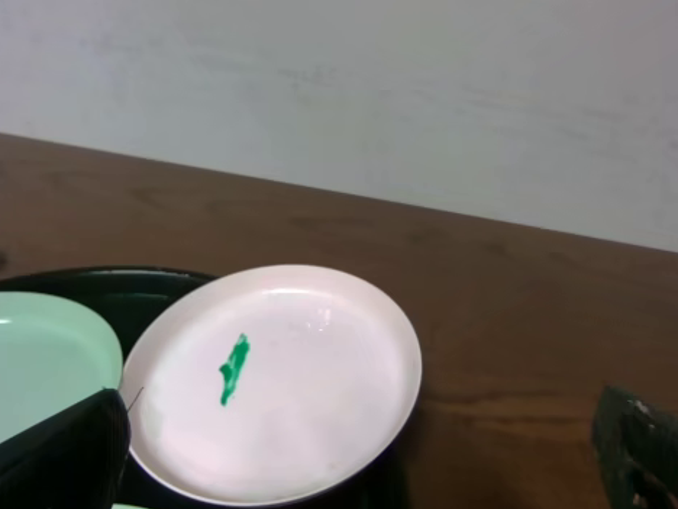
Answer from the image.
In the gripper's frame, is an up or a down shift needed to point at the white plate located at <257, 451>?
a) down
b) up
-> a) down
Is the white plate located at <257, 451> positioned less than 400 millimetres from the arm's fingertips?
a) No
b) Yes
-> b) Yes
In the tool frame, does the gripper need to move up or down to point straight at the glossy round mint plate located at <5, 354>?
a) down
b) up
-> a) down
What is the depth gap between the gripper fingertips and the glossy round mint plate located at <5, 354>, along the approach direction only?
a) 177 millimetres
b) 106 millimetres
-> a) 177 millimetres
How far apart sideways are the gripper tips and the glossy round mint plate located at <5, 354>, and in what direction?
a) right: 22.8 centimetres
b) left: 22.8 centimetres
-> b) left: 22.8 centimetres
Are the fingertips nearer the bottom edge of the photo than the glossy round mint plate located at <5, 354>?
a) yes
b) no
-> a) yes
